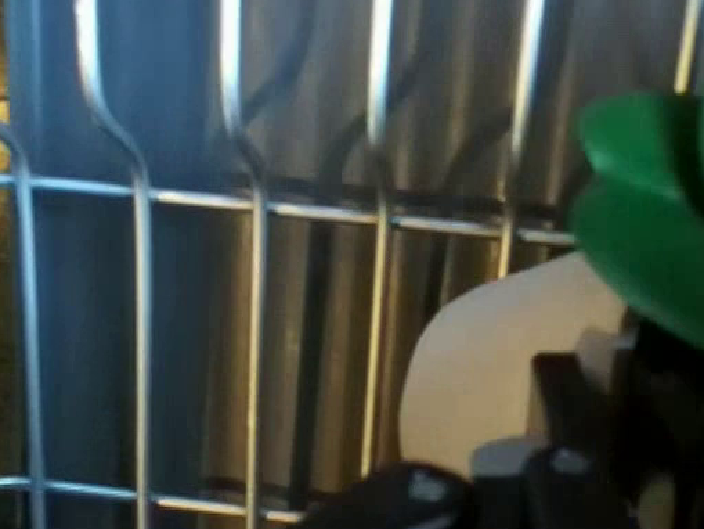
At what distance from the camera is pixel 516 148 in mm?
254

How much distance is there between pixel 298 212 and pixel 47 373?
0.298 ft

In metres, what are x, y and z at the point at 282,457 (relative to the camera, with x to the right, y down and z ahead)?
(-0.019, 0.054, 0.283)

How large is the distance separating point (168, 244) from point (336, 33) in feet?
0.23

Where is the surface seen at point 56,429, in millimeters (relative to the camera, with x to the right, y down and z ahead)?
(-83, 47, 289)

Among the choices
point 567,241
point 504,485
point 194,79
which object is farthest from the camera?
point 194,79

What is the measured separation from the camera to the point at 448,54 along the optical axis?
253mm

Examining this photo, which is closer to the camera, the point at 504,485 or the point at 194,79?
the point at 504,485

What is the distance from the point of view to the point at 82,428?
289mm

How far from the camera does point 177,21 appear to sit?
262 millimetres

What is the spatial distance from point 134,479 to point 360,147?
11.4 centimetres

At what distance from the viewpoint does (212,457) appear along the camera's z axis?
0.937ft

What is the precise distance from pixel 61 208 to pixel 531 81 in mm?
127

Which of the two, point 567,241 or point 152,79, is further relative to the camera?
point 152,79

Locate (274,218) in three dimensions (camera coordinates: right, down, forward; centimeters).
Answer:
(-2.0, -1.2, 26.8)

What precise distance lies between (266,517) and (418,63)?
128 millimetres

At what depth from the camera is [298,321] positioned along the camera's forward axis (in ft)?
0.90

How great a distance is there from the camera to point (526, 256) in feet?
0.82

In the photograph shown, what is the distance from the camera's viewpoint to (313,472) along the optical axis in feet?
0.93

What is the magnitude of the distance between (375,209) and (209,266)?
4.7 cm

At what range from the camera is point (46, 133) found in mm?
274

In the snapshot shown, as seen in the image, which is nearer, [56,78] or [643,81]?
[643,81]

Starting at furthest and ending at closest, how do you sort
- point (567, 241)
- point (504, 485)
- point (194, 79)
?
point (194, 79), point (567, 241), point (504, 485)
